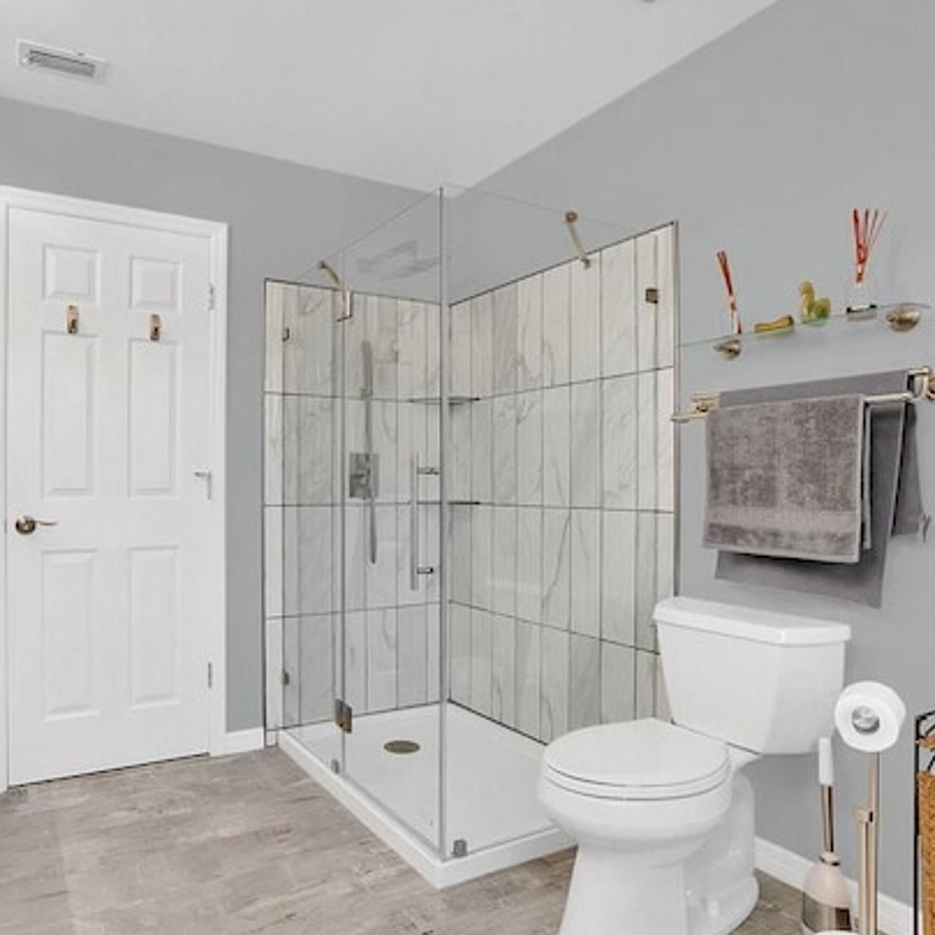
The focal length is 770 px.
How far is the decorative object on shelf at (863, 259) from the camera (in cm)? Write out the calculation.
Endpoints: (867, 206), (861, 317)
Real span ≈ 26.8 cm
Apparent span = √((867 − 861)² + (317 − 206)²) = 111 px
Distance = focal length × real span / apparent span = 770 × 26.8 / 111 = 185.9 cm
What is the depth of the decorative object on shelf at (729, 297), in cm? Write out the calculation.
Endpoints: (721, 249), (737, 336)
Real span ≈ 24.6 cm
Apparent span = √((737 − 721)² + (336 − 249)²) = 88 px
Distance = focal length × real span / apparent span = 770 × 24.6 / 88 = 215.2 cm
